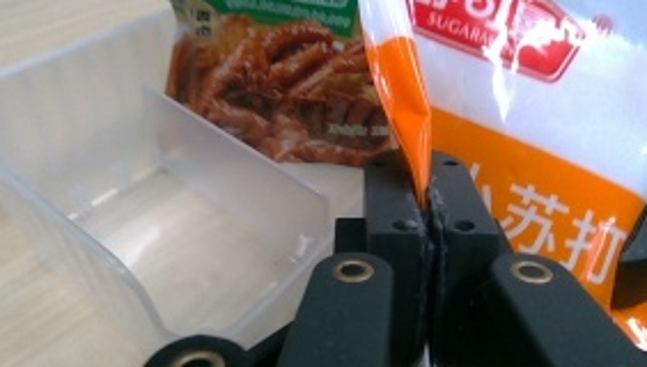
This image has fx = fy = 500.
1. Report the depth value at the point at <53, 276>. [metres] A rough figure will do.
0.26 m
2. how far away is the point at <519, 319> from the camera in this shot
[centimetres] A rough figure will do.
6 cm
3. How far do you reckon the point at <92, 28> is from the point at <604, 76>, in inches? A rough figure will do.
17 in
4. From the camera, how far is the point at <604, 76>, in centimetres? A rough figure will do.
11 cm
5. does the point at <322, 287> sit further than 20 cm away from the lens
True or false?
False
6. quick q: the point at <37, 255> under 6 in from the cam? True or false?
False
